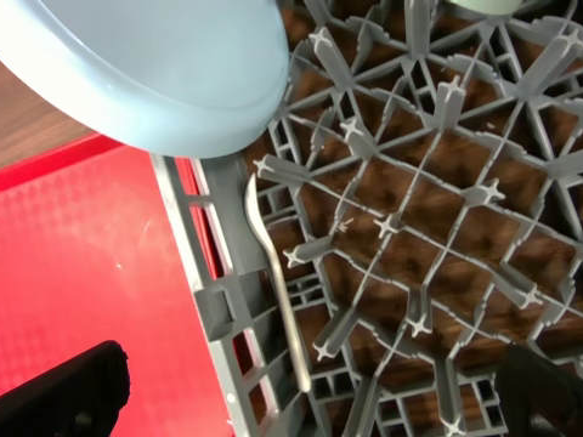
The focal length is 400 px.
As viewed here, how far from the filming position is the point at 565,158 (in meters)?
0.204

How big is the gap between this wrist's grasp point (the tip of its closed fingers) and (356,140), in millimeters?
143

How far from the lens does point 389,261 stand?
0.287 m

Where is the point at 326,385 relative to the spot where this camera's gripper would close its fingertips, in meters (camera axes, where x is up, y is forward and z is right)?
(-0.090, 0.198, 0.021)

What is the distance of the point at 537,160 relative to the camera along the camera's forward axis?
239mm

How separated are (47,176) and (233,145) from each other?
0.263 m

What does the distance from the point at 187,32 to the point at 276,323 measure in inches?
7.77

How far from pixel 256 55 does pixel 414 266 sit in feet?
0.581

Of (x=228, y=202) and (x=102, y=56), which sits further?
(x=228, y=202)

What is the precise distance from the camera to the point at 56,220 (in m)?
0.386

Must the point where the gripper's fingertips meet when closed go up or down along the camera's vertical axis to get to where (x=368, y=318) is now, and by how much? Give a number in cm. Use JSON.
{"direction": "down", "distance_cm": 3.9}

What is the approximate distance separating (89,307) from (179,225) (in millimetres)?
211

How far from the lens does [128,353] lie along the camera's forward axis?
0.363 meters

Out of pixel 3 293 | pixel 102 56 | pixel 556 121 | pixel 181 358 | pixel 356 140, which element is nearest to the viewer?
pixel 102 56

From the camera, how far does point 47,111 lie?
0.391m

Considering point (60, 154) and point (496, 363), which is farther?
point (60, 154)

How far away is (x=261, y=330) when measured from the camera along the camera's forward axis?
0.267m

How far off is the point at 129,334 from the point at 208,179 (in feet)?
0.616

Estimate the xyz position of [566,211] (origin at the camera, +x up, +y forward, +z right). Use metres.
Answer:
(0.004, 0.235, 0.171)

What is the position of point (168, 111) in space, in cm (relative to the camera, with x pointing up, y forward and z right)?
(4.8, 17.7, -5.4)

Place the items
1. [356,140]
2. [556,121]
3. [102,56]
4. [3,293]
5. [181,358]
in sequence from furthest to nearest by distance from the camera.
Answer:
[3,293] > [181,358] > [556,121] > [356,140] > [102,56]

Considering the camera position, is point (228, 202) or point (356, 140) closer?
point (356, 140)

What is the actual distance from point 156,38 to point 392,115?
0.531 feet

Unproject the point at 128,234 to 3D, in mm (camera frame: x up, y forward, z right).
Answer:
(-15, 359, -145)

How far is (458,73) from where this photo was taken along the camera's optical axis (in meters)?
0.255

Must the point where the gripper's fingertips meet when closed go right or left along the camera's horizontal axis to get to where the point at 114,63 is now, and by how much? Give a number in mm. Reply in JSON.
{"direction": "left", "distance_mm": 76}

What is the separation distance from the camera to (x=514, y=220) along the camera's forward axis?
258mm
